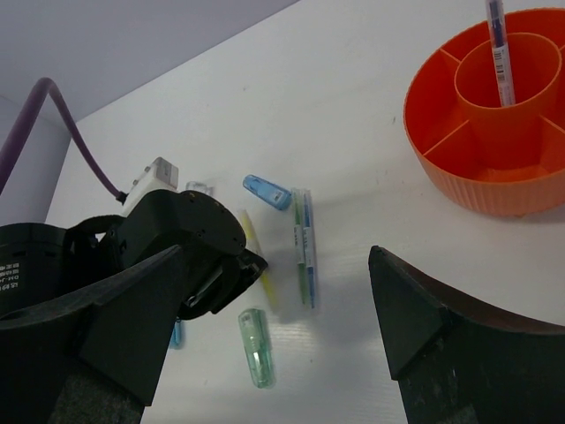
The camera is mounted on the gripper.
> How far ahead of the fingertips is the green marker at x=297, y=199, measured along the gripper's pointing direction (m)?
0.209 meters
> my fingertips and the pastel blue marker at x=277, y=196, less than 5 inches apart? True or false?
false
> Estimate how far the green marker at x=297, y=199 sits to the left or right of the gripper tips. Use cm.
1.3 centimeters to the right
